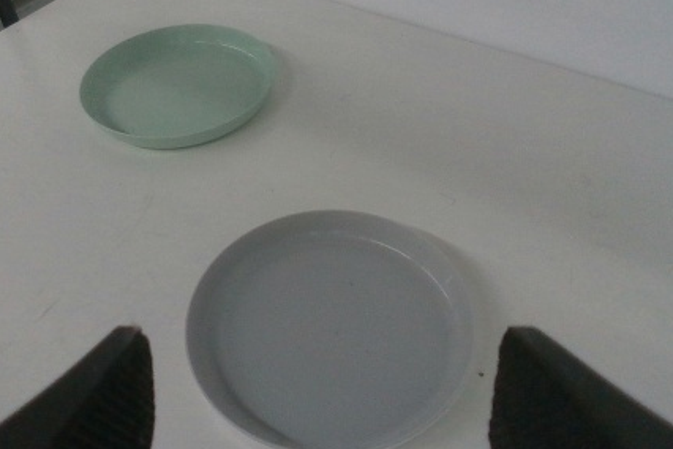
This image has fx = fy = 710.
Q: How close are the fingertips to the grey bowl @ (332, 329), distance-wise?
A: Roughly 36.1 cm.
